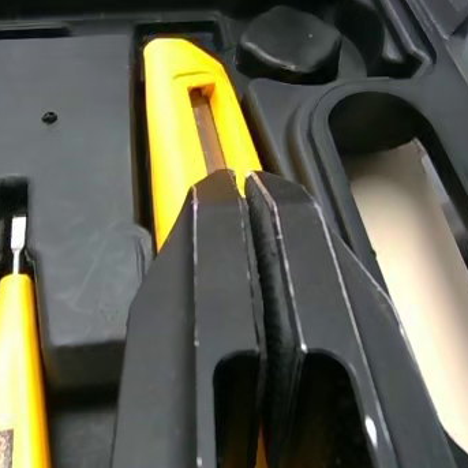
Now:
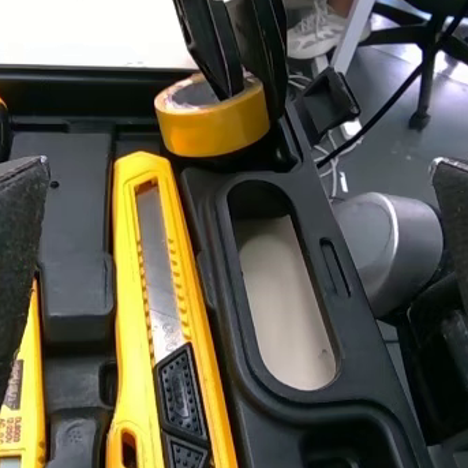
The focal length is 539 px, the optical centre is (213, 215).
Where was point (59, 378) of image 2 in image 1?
[79, 443]
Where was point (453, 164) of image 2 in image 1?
moved
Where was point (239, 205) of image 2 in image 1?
[338, 134]
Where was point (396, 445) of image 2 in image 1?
out of view
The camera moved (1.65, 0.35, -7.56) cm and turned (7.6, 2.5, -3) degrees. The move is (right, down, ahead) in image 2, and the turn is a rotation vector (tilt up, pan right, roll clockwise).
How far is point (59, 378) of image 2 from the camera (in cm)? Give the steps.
Match in image 1: (79, 443)
Lens distortion: small
Without the rotation = (79, 443) rotated by (-7.6, -2.5, 3) degrees = (29, 528)
Shift in y = 528 - 378 = 150 px
Pixels from centre = 528 - 215 = 313 px
Depth = (focal length × move down - pixels from centre × move ahead) / shift = (539 × 0.35 - 313 × (-7.56)) / 150 = (188.65 - (-2366.28)) / 150 = 2554.93 / 150 = 17.0 cm
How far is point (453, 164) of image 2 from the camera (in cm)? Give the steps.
Match in image 1: it moved, so can't triangulate
Depth by eye ≈ 9.4 cm
